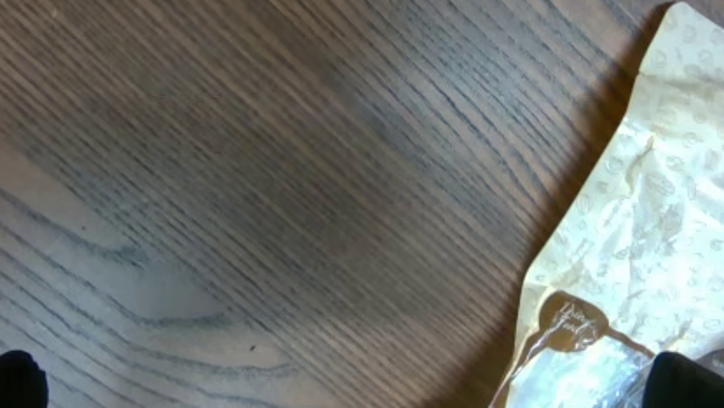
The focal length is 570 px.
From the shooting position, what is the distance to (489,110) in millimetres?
186

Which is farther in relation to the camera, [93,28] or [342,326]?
[342,326]

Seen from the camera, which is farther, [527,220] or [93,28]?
[527,220]

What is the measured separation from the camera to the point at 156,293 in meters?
0.195

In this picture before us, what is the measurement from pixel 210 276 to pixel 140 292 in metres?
0.025

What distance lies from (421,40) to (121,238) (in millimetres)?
119

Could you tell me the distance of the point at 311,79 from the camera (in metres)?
0.179

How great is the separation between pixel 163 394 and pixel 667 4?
217 mm

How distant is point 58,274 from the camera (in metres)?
0.191

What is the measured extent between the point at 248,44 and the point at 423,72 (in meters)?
0.056

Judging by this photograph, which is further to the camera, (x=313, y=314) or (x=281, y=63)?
(x=313, y=314)

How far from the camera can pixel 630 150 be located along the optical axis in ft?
0.586

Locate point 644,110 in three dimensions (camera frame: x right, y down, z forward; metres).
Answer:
(0.087, -0.029, 0.177)

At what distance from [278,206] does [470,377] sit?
0.095 metres

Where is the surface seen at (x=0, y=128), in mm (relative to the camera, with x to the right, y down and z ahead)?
(-117, -25, 176)

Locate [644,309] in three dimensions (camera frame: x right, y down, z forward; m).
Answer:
(0.092, 0.034, 0.190)

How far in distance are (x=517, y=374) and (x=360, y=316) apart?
0.058m

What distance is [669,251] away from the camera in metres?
0.182

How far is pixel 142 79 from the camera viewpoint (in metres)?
0.175

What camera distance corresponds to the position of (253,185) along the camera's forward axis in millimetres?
187

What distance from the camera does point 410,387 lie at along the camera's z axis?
8.34 inches
